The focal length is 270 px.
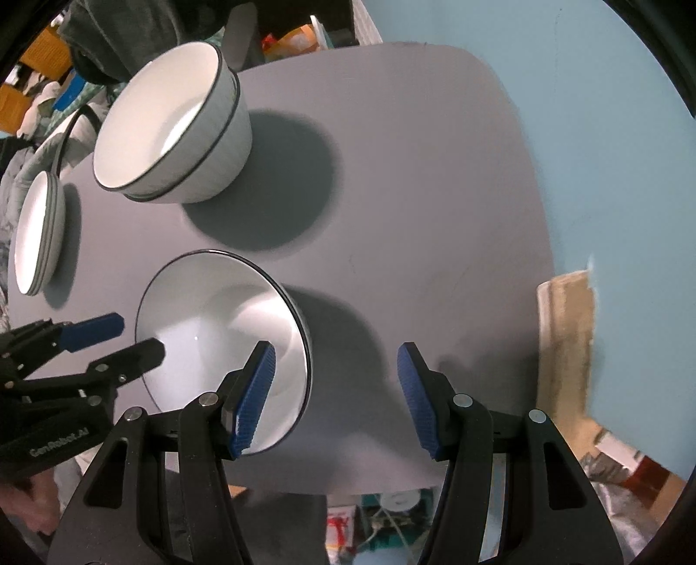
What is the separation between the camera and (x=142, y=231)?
194 millimetres

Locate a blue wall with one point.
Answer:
(608, 130)

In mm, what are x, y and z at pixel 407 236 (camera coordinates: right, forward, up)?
(46, 170, 30)

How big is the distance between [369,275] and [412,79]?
0.557ft

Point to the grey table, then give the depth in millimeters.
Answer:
[413, 174], 170 millimeters

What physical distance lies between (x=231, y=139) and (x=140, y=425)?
0.152m

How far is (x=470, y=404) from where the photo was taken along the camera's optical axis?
0.071m

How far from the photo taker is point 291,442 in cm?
17.5

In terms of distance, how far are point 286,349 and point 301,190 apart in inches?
4.26

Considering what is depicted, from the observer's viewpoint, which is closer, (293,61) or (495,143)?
(495,143)

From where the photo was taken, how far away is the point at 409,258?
0.169 m

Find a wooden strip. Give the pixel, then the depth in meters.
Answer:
[565, 339], 0.117 meters

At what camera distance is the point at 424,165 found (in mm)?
169

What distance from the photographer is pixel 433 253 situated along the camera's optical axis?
0.167 metres

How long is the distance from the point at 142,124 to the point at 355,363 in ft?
0.816

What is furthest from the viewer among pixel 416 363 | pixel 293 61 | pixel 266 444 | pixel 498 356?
pixel 293 61

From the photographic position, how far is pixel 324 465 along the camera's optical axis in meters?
0.172

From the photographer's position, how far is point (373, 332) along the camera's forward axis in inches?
6.71

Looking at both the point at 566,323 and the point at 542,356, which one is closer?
the point at 566,323

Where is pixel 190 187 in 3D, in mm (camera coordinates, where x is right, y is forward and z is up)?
(-89, 139, 58)
